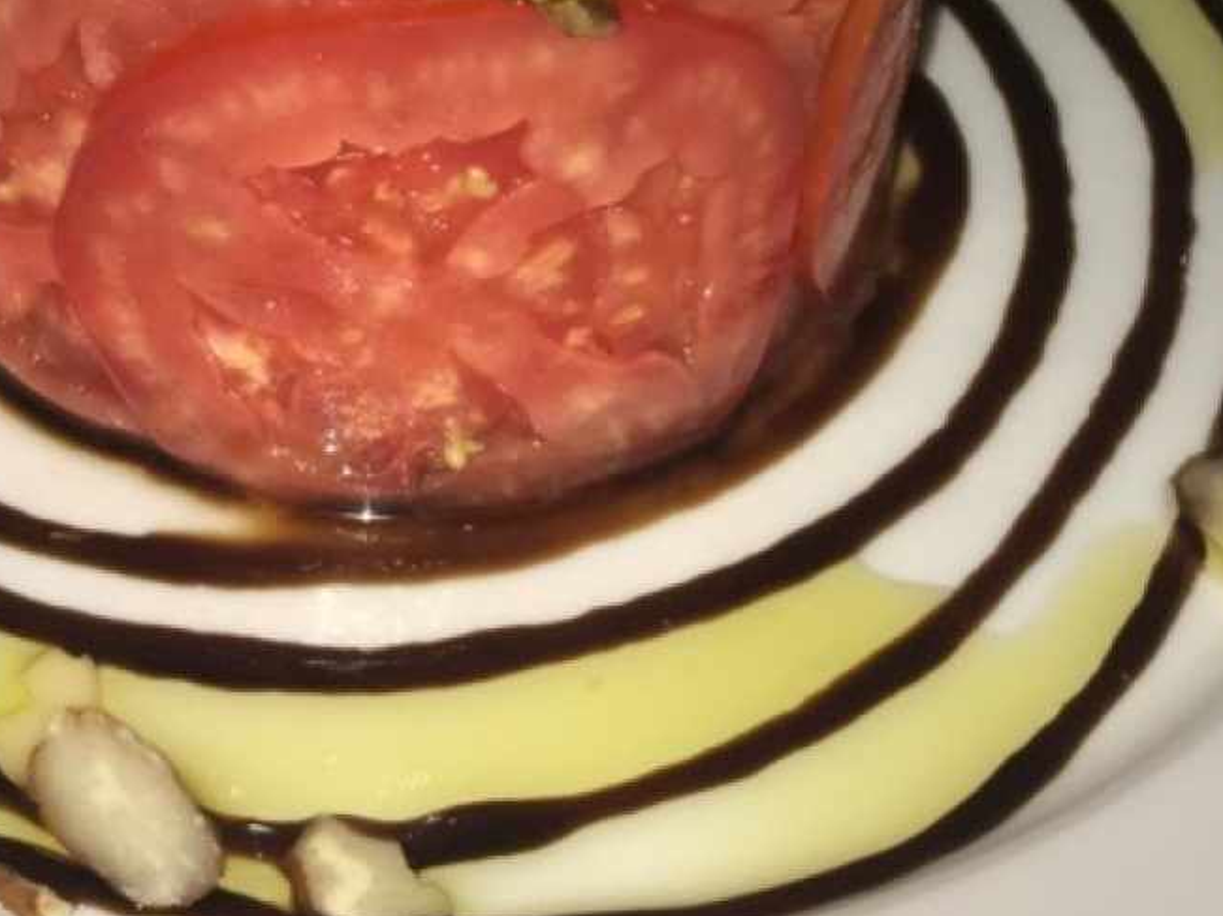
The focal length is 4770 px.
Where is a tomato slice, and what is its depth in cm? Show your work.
Position in the image: (433, 249)
Edge pixels: (64, 277), (787, 219)
Apparent span = √((787 − 64)² + (277 − 219)²) = 725 px
Actual span ≈ 5.6 cm
Distance from the camera = focal length × actual span ÷ apparent span = 4770 × 5.6 ÷ 725 = 36.8 cm
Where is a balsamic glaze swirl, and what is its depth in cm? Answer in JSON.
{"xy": [279, 531], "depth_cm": 38.4}
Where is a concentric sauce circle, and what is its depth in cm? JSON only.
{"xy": [337, 646], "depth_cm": 37.2}
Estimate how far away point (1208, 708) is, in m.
0.362
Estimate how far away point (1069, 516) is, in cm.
38.4
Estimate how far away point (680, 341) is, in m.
0.382
